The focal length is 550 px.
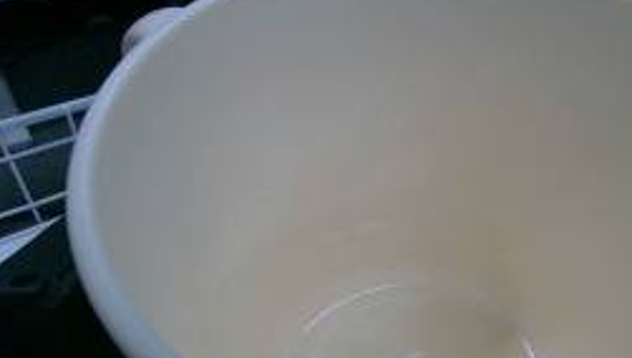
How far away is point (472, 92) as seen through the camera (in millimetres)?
131

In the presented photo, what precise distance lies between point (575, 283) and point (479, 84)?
0.177ft

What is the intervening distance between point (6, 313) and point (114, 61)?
1972 mm

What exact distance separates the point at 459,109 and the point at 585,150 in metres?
0.03

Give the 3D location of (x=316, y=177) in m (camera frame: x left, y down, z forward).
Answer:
(0.000, 0.000, 0.137)

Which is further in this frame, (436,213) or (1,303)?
(436,213)

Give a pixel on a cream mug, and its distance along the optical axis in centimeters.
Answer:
(454, 233), 15.3 centimeters

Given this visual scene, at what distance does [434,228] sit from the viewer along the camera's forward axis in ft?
0.50

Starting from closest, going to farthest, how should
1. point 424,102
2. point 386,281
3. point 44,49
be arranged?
point 424,102
point 386,281
point 44,49

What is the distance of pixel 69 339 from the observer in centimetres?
7.2

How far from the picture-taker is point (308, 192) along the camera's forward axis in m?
0.14

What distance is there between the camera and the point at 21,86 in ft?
5.80

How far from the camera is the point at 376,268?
15.7 cm

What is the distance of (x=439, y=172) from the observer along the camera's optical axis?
0.15 m

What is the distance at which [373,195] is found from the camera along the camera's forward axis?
0.488ft

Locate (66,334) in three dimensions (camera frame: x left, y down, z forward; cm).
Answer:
(3.1, 2.0, 7.1)

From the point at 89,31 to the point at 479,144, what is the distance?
215.1 centimetres

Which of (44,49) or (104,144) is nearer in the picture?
(104,144)
